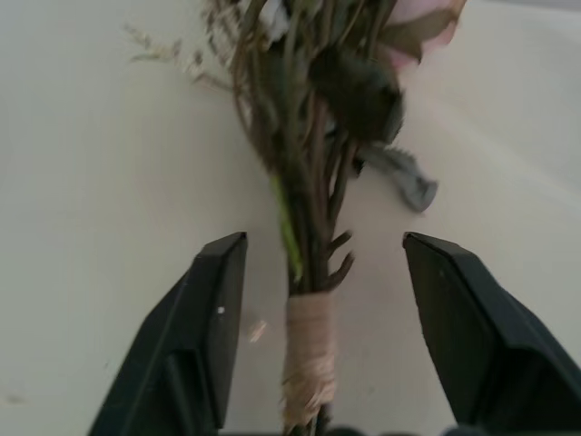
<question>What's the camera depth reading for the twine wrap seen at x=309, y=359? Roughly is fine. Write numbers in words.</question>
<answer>Ten centimetres.</answer>
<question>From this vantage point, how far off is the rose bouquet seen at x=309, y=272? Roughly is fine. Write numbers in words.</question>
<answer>Eleven centimetres.</answer>
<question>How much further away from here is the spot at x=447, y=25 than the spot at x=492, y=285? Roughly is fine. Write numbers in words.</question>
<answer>Six centimetres.</answer>
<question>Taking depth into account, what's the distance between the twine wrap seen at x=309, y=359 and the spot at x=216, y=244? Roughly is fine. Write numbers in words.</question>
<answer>Four centimetres.</answer>
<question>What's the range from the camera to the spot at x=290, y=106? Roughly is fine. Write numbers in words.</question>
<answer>Eleven centimetres.</answer>
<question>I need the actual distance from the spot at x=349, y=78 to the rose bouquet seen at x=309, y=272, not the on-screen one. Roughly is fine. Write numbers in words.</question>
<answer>Six centimetres.</answer>
